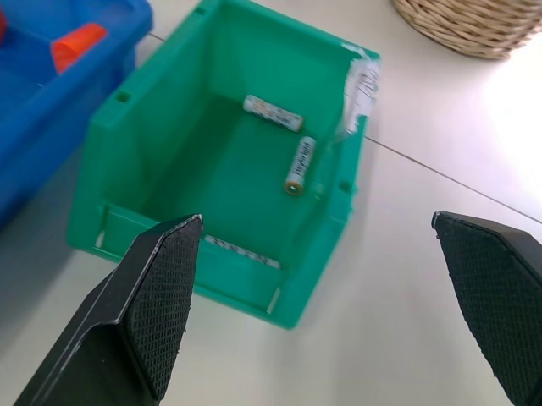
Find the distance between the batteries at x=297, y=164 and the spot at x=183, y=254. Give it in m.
0.166 m.
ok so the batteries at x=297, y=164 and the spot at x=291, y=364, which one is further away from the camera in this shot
The batteries at x=297, y=164.
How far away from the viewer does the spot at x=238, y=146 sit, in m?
0.256 m.
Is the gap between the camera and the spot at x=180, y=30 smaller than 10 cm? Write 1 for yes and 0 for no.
0
